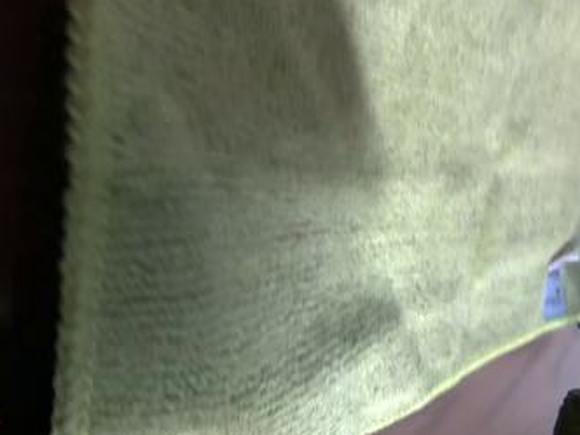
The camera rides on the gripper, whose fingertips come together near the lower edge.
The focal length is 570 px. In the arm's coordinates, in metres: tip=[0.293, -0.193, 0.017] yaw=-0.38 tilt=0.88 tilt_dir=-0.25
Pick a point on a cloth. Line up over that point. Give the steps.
Cloth: pixel (357, 62)
Going straight down, the gripper lands at: (261, 383)
Gap right in the image ≈ 0.041 m
Gap up in the image ≈ 0.053 m
Image right, in the arm's axes = (cos(yaw), sin(yaw)) = (cos(-0.38), sin(-0.38)) = (0.929, -0.371)
Image up, in the arm's axes = (-sin(yaw), cos(yaw)) = (0.371, 0.929)
Move = gap right × image right + gap up × image up = 0.041 × (0.929, -0.371) + 0.053 × (0.371, 0.929) = (0.058, 0.034) m
Goal = tip + move = (0.293, -0.193) + (0.058, 0.034) = (0.351, -0.159) m
Distance to move = √(0.058² + 0.034²) = 0.067 m
Lined up already (within 0.02 m)? 0.067 ≥ 0.02, so no
